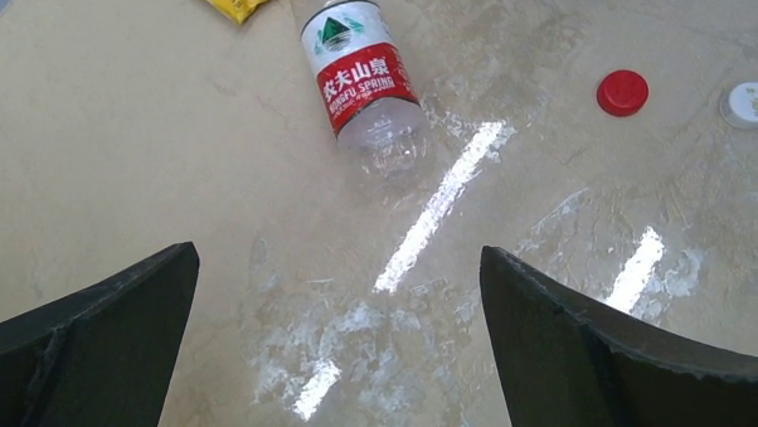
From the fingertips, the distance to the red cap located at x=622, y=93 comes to 28.1 centimeters.
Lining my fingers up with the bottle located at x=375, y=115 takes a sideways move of 1.7 centimeters to the right.
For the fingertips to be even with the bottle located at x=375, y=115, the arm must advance 15.7 centimeters.
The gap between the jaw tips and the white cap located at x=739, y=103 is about 32.0 centimeters.
